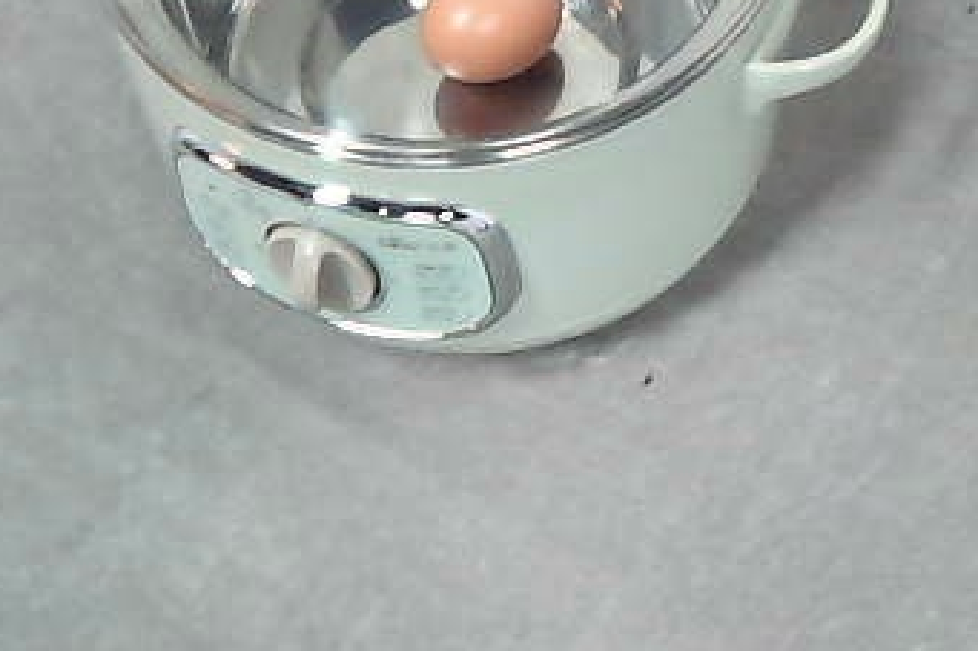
the knob at [325, 273] span across	3.6 centimetres
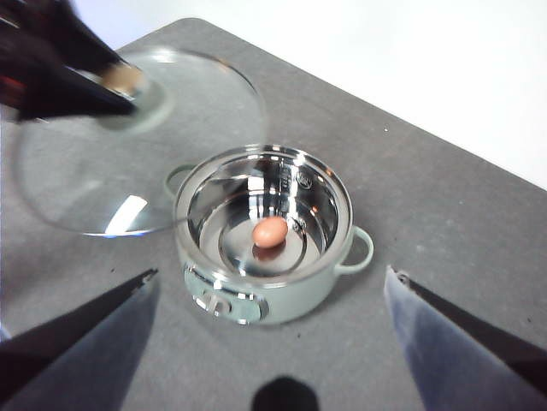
the egg at [270, 231] span across	5.1 centimetres
